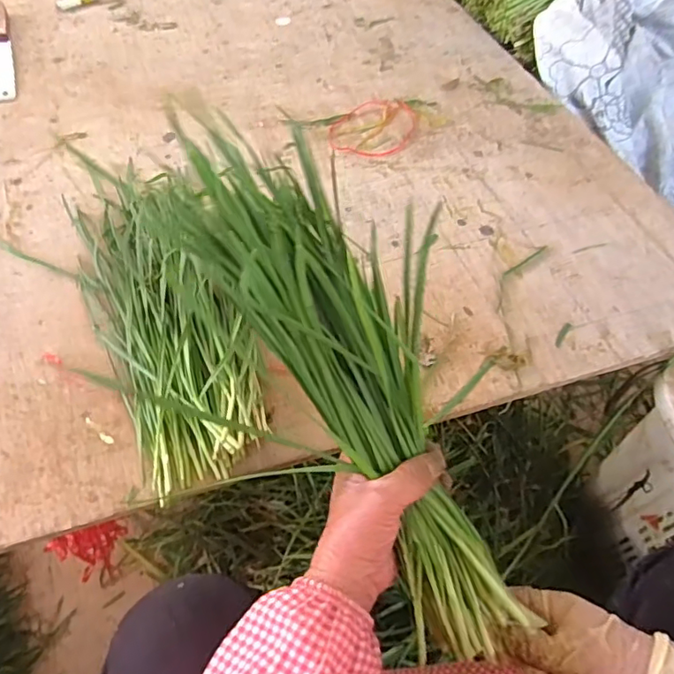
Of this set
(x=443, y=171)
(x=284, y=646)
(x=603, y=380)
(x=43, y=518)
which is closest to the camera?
(x=284, y=646)

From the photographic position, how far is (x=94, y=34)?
92.1cm

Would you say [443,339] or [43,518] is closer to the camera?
[43,518]

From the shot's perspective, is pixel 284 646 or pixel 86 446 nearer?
pixel 284 646

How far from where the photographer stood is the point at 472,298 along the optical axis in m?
0.63

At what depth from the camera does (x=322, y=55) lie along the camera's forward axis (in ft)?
3.03

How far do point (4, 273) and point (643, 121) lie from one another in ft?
3.27

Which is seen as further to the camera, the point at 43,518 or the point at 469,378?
the point at 469,378

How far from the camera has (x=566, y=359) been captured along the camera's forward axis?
0.59 meters

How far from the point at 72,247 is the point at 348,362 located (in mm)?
439

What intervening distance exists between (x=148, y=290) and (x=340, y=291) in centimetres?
28.9

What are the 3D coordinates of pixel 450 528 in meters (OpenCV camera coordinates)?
(0.077, 0.130, 0.378)

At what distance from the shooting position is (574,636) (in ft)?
1.26

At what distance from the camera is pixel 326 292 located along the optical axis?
368 millimetres

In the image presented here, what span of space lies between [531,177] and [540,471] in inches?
16.80

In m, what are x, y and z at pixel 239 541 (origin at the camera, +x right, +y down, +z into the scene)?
(-0.141, 0.294, 0.790)

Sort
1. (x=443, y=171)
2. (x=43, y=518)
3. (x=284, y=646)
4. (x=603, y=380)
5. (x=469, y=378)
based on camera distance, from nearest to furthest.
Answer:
(x=284, y=646) < (x=43, y=518) < (x=469, y=378) < (x=443, y=171) < (x=603, y=380)

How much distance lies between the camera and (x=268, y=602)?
347 mm

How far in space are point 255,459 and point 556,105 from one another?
72.8cm

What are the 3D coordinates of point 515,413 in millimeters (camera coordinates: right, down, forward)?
(287, 124, 904)

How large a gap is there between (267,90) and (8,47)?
44.5 cm

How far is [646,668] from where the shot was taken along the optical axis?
1.190 ft

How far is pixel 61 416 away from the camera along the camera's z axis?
512 millimetres
